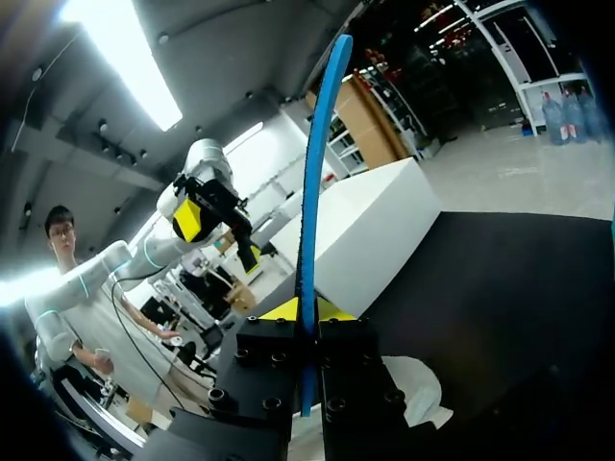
Query: Farther one, the point at <159, 179> or the white box at <370, 231>?
Result: The point at <159, 179>, it's more distant.
Query: Order the point at <406, 77> and the point at <193, 92> by distance to the camera: which is closest?
Result: The point at <193, 92> is the nearer one.
Query: is the point at <296, 77> further away than 1m from cam
Result: Yes.
Query: What is the depth value of the point at <423, 163>? [meters] Roughly is fine.
Result: I'd estimate 2.7m.
Query: Please determine how far apart the white box at <370, 231> and the point at <193, 92> are. [meters] Roughly is fine.
Result: That's roughly 3.9m.
